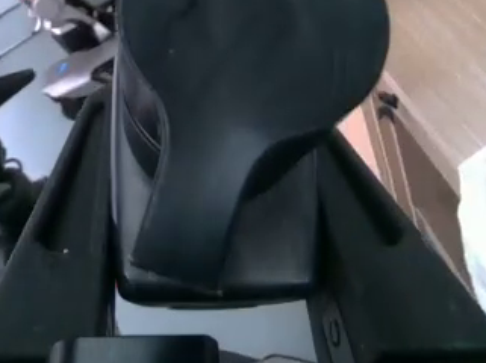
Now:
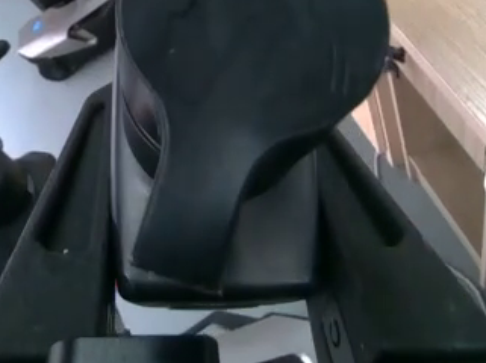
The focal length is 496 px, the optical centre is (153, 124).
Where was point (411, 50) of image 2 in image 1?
[402, 98]
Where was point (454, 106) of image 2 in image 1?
[440, 149]
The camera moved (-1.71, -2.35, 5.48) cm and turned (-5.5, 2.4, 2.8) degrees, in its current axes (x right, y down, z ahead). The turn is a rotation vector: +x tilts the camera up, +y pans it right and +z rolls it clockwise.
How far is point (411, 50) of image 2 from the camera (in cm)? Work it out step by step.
Same point in image 1: (402, 98)
Lens distortion: small
With the camera's turn undone = (402, 98) rotated by (5.5, -2.4, -2.8) degrees = (376, 39)
Parallax in x = 376 − 411 = -35 px
Pixels from centre = 376 − 153 = 223 px
Depth = (focal length × move right − pixels from centre × move ahead) / parallax = (496 × (-1.71) − 223 × 5.48) / (-35) = (-848.16 − 1222.04) / (-35) = -2070.2 / (-35) = 59.1 cm
